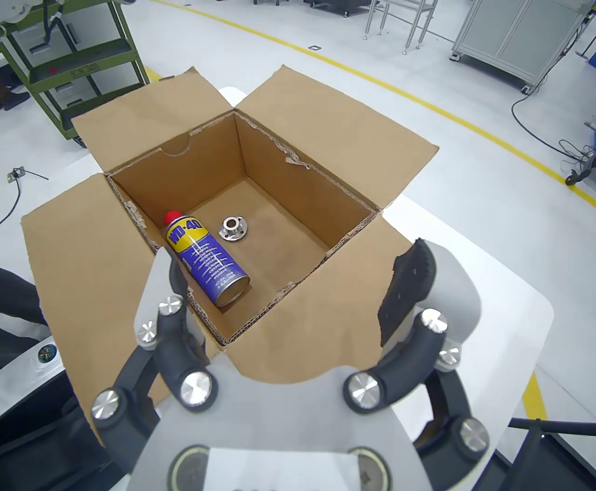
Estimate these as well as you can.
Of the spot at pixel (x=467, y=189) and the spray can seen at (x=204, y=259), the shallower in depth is the spray can seen at (x=204, y=259).
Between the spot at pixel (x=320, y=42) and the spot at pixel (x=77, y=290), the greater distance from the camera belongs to the spot at pixel (x=320, y=42).
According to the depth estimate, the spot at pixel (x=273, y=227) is 17.4 inches from the camera.
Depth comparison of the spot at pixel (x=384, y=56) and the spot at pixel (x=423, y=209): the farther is the spot at pixel (x=384, y=56).
